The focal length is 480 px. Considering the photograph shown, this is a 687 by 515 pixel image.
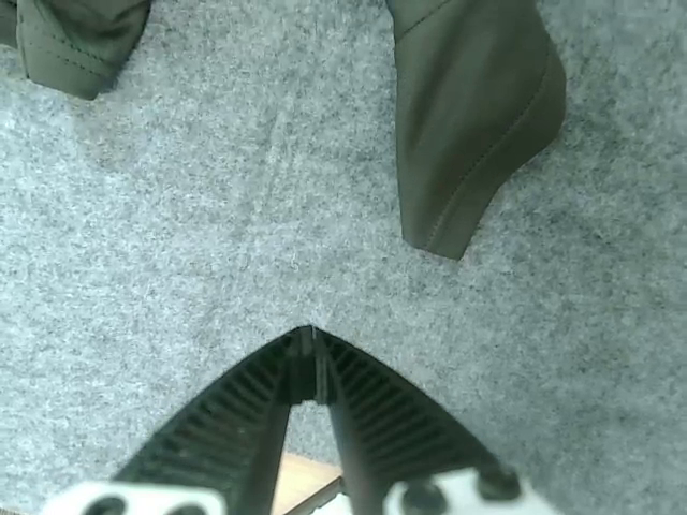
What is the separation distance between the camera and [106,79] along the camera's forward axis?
19.5 cm

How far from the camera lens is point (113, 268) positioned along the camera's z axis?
0.225m

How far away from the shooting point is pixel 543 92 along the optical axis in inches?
7.27

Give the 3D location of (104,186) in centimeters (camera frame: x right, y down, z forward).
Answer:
(-10.5, -3.2, 21.5)

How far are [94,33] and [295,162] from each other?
90 mm

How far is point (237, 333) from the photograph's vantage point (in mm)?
233

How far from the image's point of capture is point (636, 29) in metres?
0.198

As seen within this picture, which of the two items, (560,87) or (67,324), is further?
(67,324)

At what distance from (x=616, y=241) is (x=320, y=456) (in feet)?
0.580

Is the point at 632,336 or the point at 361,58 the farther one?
the point at 632,336

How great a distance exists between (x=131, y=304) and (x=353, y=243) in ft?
0.358

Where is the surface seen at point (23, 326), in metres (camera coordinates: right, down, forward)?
(-0.153, 0.033, 0.233)

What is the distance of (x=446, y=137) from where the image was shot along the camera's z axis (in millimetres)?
192

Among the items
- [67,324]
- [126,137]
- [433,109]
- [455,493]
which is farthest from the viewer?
[67,324]

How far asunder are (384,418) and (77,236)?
184 mm

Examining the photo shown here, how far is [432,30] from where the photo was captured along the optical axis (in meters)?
0.175

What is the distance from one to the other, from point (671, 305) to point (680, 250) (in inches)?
1.07

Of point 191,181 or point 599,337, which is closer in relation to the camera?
point 191,181

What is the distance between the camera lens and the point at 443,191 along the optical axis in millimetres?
204

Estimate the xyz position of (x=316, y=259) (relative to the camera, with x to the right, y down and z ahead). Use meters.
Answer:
(-0.012, 0.000, 0.223)

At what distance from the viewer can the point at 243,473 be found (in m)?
0.081

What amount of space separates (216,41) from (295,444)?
19.1cm

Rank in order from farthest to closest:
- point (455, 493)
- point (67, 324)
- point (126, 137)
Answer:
point (67, 324) > point (126, 137) > point (455, 493)
